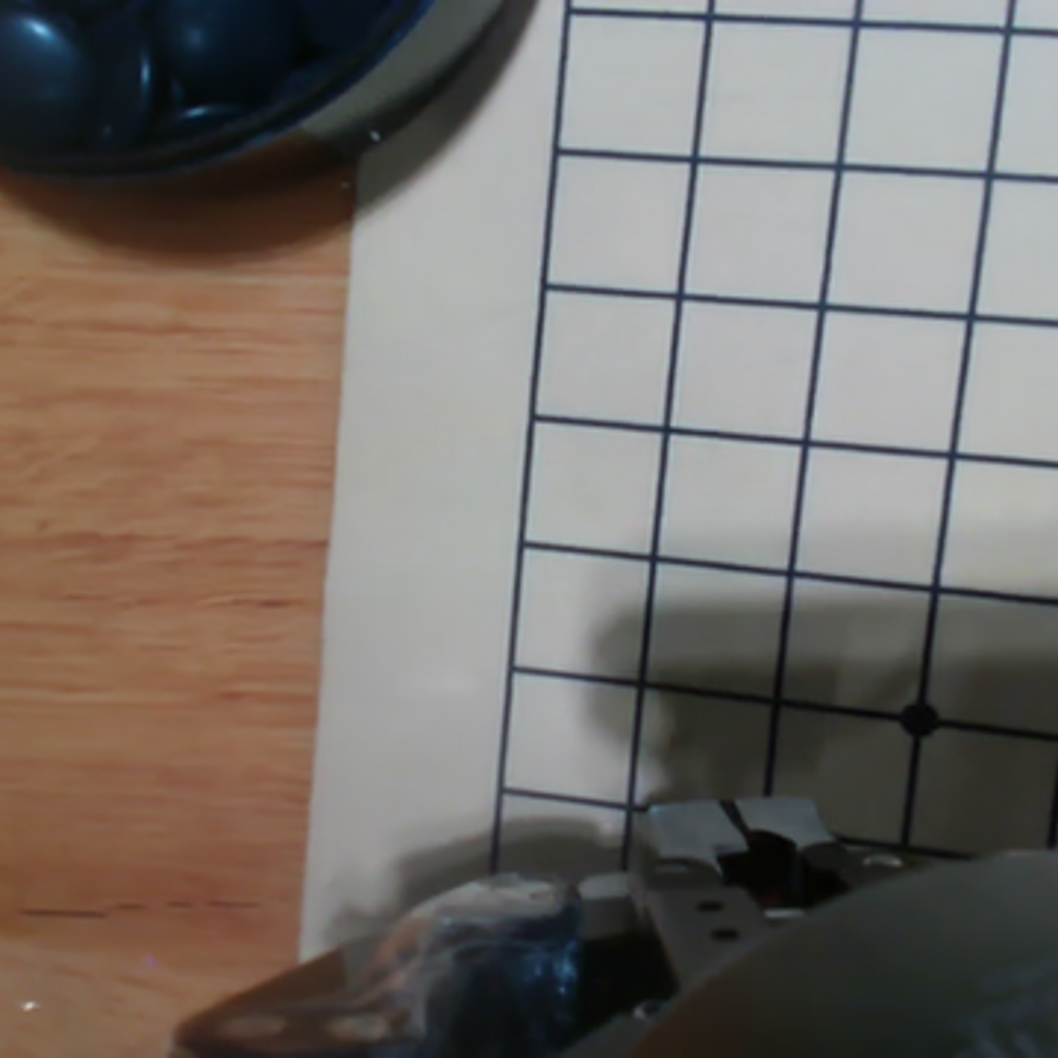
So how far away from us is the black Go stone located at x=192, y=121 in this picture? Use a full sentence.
The picture puts the black Go stone located at x=192, y=121 at a depth of 7.9 inches.
